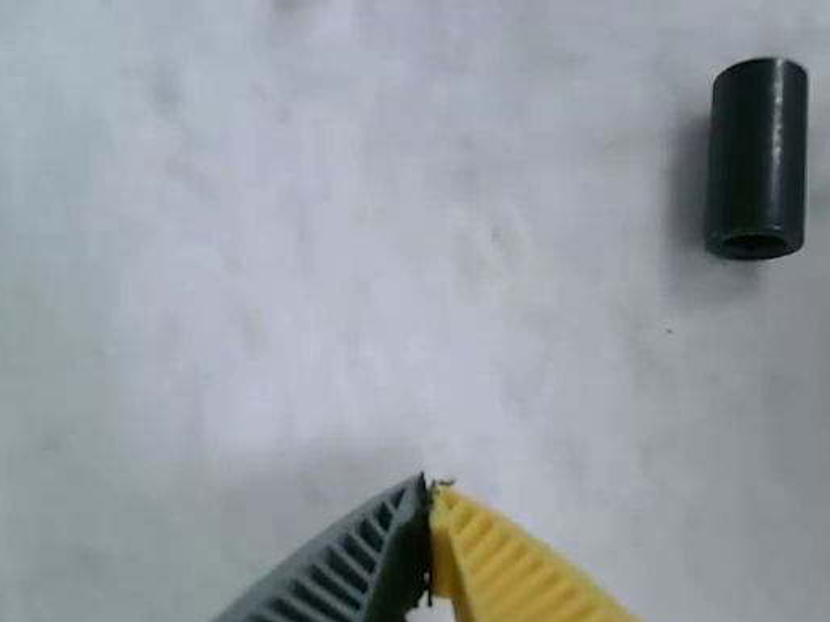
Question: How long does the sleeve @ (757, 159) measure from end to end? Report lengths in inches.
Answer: around 1.4 in

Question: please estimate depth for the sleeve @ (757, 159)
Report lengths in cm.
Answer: around 13.2 cm

